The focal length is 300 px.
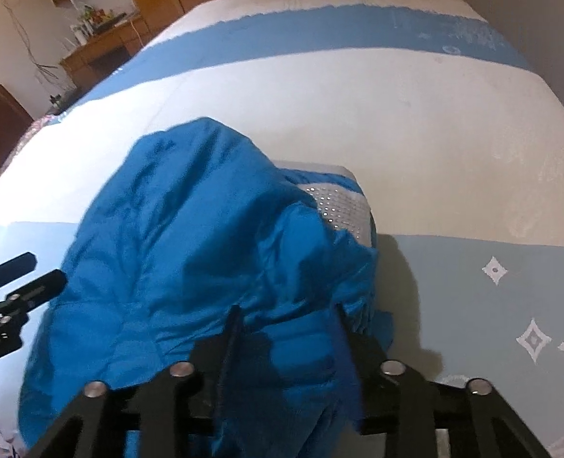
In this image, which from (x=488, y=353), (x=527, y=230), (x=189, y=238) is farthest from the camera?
(x=527, y=230)

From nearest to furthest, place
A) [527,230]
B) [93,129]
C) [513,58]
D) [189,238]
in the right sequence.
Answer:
[189,238], [527,230], [513,58], [93,129]

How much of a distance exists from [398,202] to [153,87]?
52.5cm

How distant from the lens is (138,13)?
6.047ft

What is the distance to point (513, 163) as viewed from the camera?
0.234 meters

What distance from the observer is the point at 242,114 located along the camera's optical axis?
0.365m

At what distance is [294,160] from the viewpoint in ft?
0.967

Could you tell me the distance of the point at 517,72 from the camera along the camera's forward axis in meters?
0.323

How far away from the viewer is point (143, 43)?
6.543 feet

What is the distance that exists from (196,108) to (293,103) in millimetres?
154

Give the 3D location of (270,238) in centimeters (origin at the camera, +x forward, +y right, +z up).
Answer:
(12.5, -0.5, -0.4)

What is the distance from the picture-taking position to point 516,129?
258 mm

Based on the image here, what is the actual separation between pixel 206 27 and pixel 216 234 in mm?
851

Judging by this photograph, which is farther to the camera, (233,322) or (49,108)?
(49,108)

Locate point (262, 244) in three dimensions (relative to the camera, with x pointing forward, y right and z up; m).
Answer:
(0.126, -0.008, -0.007)

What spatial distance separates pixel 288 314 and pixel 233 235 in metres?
0.039

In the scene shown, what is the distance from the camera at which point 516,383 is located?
138mm

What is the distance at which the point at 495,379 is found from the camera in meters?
0.145

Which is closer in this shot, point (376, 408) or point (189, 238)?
point (376, 408)

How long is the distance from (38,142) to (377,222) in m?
0.888

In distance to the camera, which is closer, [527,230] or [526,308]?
[526,308]

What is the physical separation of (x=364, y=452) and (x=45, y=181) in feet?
2.171

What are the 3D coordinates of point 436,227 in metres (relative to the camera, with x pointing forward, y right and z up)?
(0.219, 0.125, 0.002)
